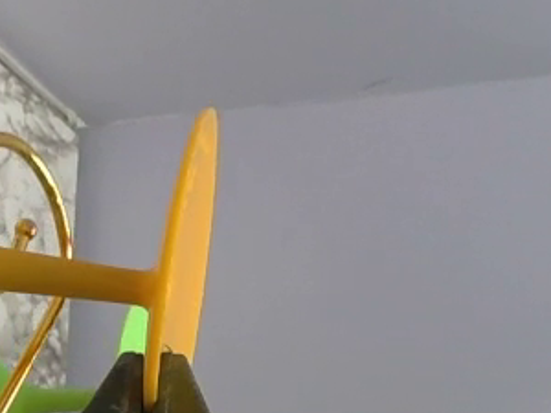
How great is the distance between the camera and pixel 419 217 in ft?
3.004

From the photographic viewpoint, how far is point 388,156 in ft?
3.108

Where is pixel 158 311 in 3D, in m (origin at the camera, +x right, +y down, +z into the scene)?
(-0.021, 0.019, 0.127)

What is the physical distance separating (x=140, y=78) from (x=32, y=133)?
0.154 metres

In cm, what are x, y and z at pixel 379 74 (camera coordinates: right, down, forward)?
(12.5, -16.1, 93.1)

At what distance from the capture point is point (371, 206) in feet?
3.059

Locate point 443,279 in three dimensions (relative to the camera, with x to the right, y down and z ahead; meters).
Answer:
(0.198, 0.089, 0.885)

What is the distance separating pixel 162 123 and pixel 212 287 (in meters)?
0.253

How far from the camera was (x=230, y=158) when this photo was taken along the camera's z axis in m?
0.992

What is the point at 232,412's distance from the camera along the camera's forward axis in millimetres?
887

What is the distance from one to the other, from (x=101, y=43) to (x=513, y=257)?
1.772 feet

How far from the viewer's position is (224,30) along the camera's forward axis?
82.3cm

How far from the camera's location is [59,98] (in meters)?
0.952

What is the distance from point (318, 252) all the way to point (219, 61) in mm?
267

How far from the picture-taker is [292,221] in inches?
37.32

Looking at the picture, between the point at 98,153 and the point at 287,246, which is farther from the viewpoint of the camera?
the point at 98,153

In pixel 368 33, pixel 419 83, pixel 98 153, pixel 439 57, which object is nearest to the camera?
pixel 368 33

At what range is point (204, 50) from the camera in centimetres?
86.0

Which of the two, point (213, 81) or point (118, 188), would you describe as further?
point (118, 188)

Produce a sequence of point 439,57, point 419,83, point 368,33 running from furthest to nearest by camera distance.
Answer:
point 419,83 → point 439,57 → point 368,33

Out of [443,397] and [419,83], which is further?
[419,83]

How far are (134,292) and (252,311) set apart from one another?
0.794m

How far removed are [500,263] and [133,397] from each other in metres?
0.817
